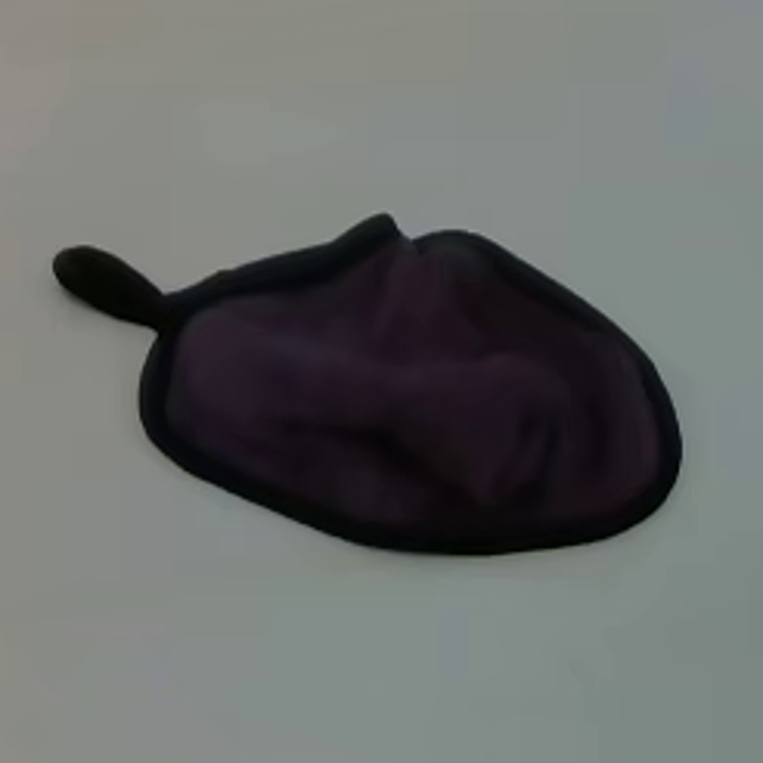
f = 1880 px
1. Does the width of the rag exceed 0.069 meters?
yes
